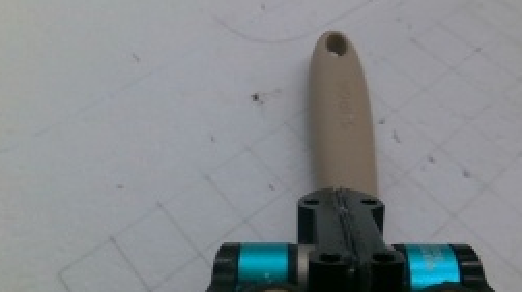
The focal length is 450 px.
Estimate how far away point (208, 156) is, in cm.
17.2
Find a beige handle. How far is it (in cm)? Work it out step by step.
Pixel: (342, 133)
Edges: (312, 115), (370, 111)
Span in pixels = sqrt((370 - 312)^2 + (115 - 111)^2) = 58 px
Real span ≈ 2.3 cm
Distance from the camera = focal length * real span / span in pixels = 450 * 2.3 / 58 = 17.8 cm
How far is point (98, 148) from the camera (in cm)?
17.1
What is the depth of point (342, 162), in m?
0.164
